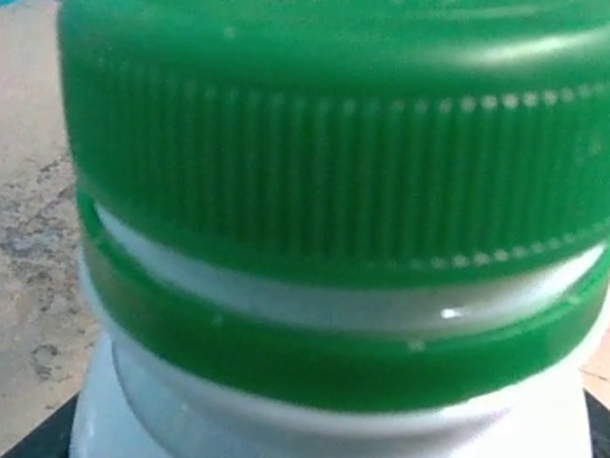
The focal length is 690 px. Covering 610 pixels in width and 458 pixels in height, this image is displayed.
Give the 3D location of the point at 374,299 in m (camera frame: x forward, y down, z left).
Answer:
(0.048, 0.005, -0.005)

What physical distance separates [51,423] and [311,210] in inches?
1.85

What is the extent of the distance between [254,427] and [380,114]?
28 mm

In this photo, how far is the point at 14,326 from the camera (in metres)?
0.309

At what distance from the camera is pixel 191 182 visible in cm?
4.7

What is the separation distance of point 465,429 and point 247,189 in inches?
1.06

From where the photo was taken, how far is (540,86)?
41 mm

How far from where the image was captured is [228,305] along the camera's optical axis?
5.2cm

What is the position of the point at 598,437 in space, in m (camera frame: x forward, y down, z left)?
(0.071, 0.021, -0.030)

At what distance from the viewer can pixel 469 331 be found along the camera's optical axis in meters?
0.051

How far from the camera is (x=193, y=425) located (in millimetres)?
59

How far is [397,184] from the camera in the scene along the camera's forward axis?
0.142 ft

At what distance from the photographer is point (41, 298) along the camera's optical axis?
32.5 cm

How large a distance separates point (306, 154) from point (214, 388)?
0.073 ft

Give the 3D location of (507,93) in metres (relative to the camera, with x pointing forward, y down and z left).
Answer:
(0.041, -0.008, -0.012)

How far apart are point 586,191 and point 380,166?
0.015m

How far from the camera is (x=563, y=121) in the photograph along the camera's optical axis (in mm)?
43
